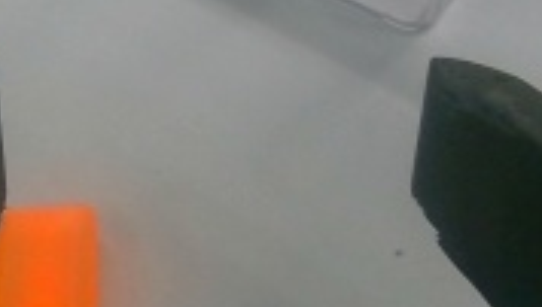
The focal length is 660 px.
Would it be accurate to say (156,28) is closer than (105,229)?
No

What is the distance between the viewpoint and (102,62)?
7.47 inches

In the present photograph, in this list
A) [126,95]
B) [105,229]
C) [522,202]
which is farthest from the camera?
[126,95]

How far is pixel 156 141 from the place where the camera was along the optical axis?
6.98 inches

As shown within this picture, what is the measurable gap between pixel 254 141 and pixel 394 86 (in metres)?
0.044

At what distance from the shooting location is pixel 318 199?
0.567ft

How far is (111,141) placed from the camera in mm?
176

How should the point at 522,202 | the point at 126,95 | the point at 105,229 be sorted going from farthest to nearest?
the point at 126,95, the point at 105,229, the point at 522,202

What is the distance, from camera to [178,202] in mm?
169

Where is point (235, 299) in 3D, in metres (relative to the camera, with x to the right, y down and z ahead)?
(-0.009, 0.034, 0.158)

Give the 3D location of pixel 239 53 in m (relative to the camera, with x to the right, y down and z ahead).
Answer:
(-0.010, -0.030, 0.195)

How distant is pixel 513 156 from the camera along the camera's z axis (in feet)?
0.281

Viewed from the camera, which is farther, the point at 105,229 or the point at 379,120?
the point at 379,120

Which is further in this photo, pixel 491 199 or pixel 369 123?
pixel 369 123

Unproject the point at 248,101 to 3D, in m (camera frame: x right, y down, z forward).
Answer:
(-0.007, -0.015, 0.186)

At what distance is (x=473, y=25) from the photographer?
206 millimetres

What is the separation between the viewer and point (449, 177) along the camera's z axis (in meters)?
0.098

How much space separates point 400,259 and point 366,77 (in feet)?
0.177

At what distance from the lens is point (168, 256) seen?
162mm

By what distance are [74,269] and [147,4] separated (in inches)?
3.70

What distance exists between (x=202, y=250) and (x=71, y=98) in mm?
59

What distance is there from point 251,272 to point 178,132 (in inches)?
1.71

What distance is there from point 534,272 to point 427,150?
24 millimetres
